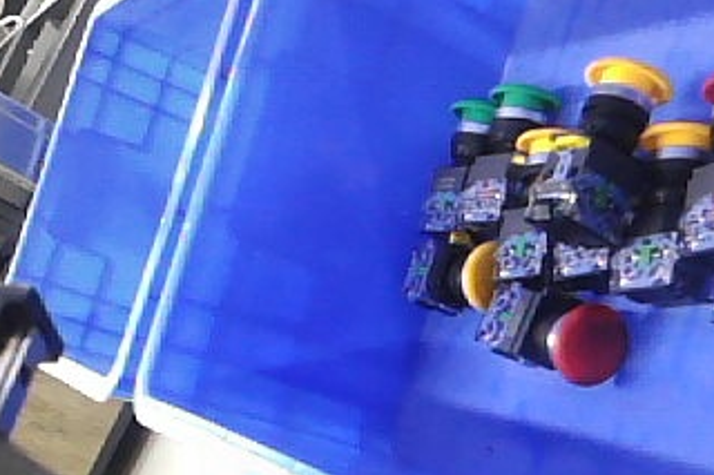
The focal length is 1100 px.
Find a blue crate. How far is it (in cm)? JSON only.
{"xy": [161, 39], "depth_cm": 101.1}
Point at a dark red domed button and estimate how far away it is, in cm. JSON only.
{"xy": [587, 337], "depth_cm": 50.2}
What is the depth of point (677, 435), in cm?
47.1
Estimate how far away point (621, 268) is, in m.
0.493
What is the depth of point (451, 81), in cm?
65.3
